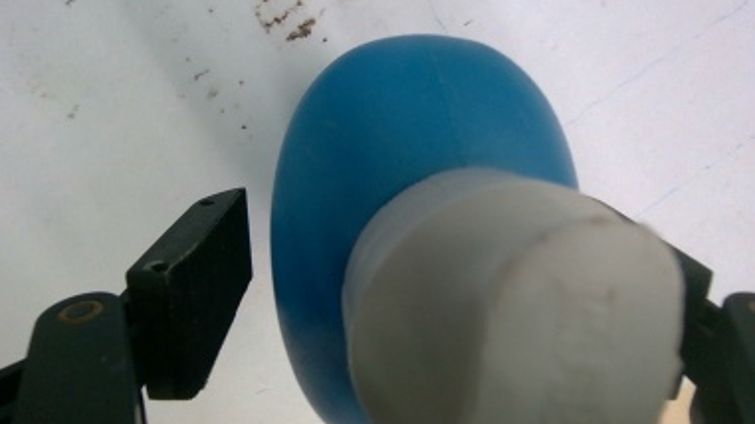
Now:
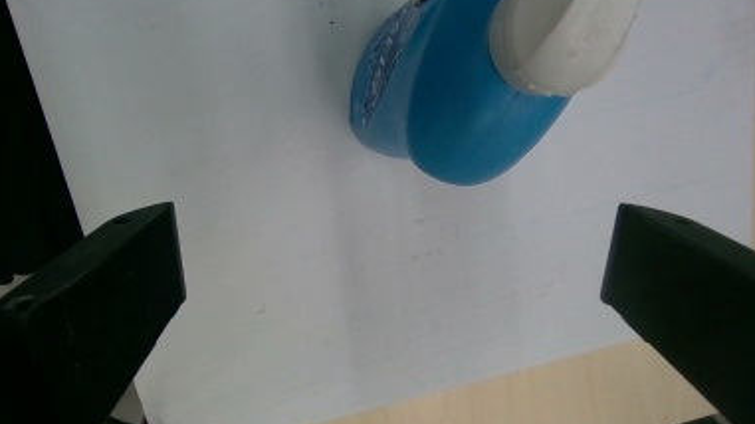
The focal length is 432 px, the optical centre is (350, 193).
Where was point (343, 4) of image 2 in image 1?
[248, 99]
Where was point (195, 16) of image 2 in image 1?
[86, 188]
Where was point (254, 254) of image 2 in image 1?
[268, 411]
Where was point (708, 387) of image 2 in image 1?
on the gripper
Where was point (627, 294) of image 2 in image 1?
on the gripper
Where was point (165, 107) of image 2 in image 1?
hidden
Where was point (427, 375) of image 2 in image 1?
out of view
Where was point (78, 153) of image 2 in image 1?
hidden
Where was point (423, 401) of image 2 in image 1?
out of view
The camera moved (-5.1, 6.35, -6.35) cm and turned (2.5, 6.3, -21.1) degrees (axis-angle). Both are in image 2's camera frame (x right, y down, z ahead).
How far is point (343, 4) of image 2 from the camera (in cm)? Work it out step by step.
Match in image 1: (248, 99)
Lens distortion: small
With the camera's turn undone = (248, 99) rotated by (-2.5, -6.3, 21.1) degrees = (237, 76)
Shift in x = 237 − 343 = -106 px
Pixels from centre = 237 − 350 = -113 px
Depth = (focal length × move right − pixels from centre × move ahead) / shift = (432 × (-5.1) − (-113) × (-6.35)) / (-106) = (-2203.2 − 717.55) / (-106) = -2920.75 / (-106) = 27.6 cm
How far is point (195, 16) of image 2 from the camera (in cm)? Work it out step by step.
Match in image 1: (86, 188)
Lens distortion: small
With the camera's turn undone = (86, 188) rotated by (-2.5, -6.3, 21.1) degrees = (36, 96)
Shift in x = 36 − 195 = -159 px
Pixels from centre = 36 − 350 = -314 px
Depth = (focal length × move right − pixels from centre × move ahead) / shift = (432 × (-5.1) − (-314) × (-6.35)) / (-159) = (-2203.2 − 1993.9) / (-159) = -4197.1 / (-159) = 26.4 cm
